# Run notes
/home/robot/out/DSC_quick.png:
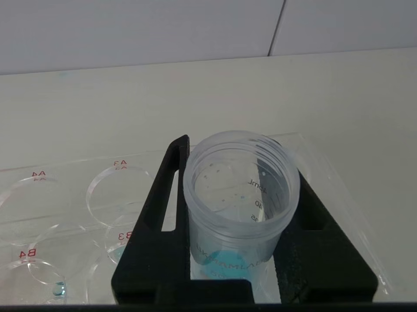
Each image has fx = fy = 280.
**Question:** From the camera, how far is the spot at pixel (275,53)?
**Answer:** Roughly 33.0 centimetres.

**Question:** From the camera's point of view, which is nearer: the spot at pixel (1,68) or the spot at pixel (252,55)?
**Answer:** The spot at pixel (1,68).

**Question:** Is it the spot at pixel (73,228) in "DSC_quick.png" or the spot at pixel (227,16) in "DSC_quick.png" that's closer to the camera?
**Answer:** Closer: the spot at pixel (73,228) in "DSC_quick.png"

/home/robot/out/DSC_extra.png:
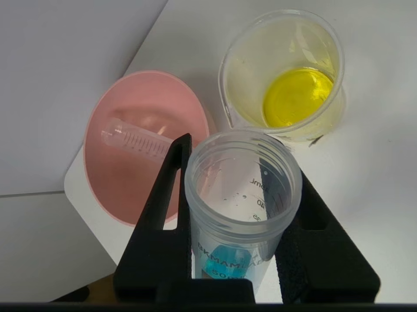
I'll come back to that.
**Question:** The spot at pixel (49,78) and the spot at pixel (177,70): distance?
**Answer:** Estimated: 14.3 centimetres.

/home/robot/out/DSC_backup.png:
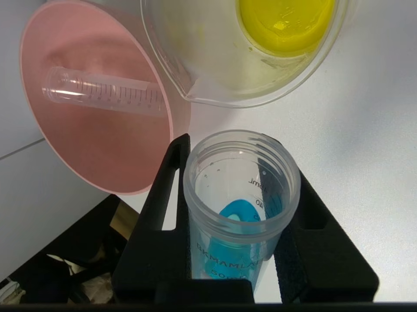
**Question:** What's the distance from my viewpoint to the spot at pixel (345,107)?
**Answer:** I'd estimate 20.0 centimetres.

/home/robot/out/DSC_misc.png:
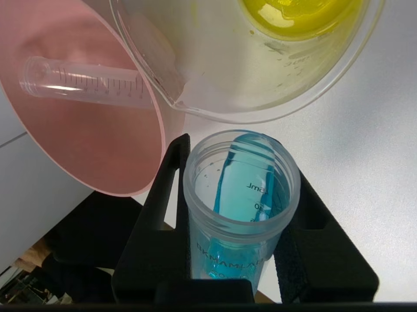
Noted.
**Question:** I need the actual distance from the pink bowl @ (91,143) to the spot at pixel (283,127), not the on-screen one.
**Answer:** I'd say 16.6 centimetres.

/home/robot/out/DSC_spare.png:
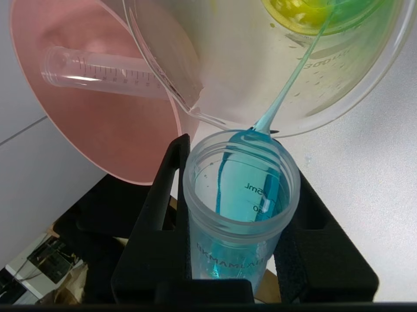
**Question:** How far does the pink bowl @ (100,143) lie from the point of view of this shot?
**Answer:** Close to 25.1 centimetres.

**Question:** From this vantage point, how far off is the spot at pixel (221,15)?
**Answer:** Roughly 18.6 centimetres.

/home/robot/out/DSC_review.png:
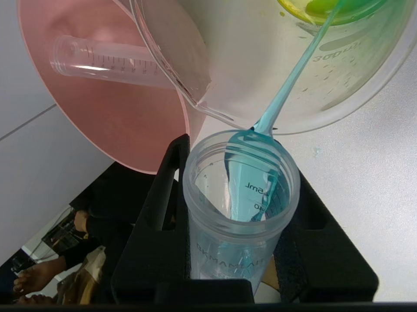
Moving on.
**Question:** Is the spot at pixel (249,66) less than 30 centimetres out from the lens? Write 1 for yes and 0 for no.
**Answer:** 1

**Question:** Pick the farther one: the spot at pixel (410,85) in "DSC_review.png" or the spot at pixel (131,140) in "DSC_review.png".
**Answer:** Farther: the spot at pixel (131,140) in "DSC_review.png"

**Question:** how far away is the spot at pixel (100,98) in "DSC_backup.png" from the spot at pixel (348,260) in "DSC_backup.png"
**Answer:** I'd say 21.9 centimetres.

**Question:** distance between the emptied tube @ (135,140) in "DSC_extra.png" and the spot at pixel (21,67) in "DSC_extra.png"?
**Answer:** Around 13.2 centimetres, point to point.

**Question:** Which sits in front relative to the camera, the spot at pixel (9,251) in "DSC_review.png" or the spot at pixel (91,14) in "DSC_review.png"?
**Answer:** That's the spot at pixel (91,14) in "DSC_review.png".

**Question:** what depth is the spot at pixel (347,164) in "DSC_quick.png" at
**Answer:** Close to 24.1 centimetres.

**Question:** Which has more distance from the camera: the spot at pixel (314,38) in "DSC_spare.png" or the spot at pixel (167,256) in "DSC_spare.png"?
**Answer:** It's the spot at pixel (314,38) in "DSC_spare.png".

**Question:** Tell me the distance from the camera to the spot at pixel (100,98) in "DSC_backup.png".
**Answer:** It's 23.4 centimetres away.

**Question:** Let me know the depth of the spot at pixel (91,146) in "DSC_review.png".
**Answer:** I'd estimate 55.4 centimetres.

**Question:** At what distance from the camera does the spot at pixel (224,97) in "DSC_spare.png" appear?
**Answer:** 22.8 centimetres, roughly.

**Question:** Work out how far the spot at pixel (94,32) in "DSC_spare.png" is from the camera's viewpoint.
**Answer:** Roughly 21.6 centimetres.

